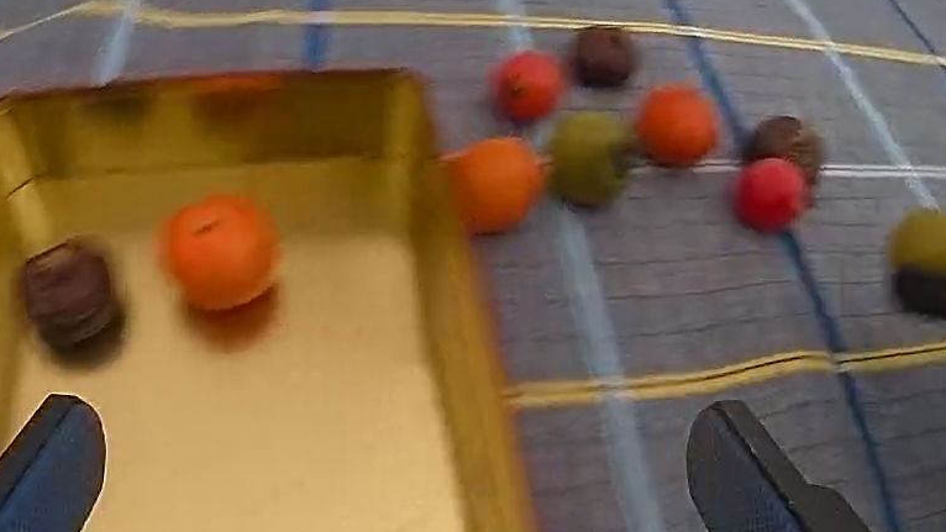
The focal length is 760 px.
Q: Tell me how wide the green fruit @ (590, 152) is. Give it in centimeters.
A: Around 3.5 centimeters across.
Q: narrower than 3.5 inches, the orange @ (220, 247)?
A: Yes
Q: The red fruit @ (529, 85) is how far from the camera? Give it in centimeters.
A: It's roughly 32.9 centimeters from the lens.
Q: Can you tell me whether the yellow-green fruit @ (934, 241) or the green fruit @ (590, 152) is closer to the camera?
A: Closer: the yellow-green fruit
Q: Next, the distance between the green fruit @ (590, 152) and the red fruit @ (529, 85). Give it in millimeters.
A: I'd say 51 millimeters.
